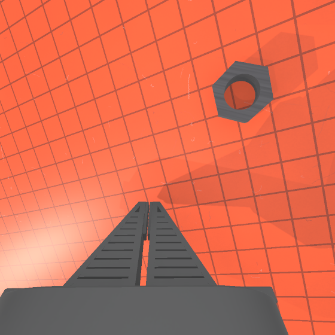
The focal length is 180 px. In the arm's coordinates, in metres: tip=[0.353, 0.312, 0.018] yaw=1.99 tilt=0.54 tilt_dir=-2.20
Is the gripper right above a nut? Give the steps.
Nut: pixel (248, 75)
Spot straight below the gripper: (152, 201)
Offset right in the picture ≈ 0.055 m
Offset up in the picture ≈ 0.076 m
Picture right, in the arm's axes = (cos(yaw), sin(yaw)) = (cos(1.99), sin(1.99)) = (-0.407, 0.913)
Picture up, in the arm's axes = (-sin(yaw), cos(yaw)) = (-0.913, -0.407)
Move = offset right * picture right + offset up * picture up = 0.055 * (-0.407, 0.913) + 0.076 * (-0.913, -0.407) = (-0.092, 0.019) m
Target = tip + move = (0.353, 0.312) + (-0.092, 0.019) = (0.261, 0.331) m
Distance to move = sqrt((-0.092)^2 + 0.019^2) = 0.094 m
Lined up (within 0.02 m)? 0.094 >= 0.02, so no
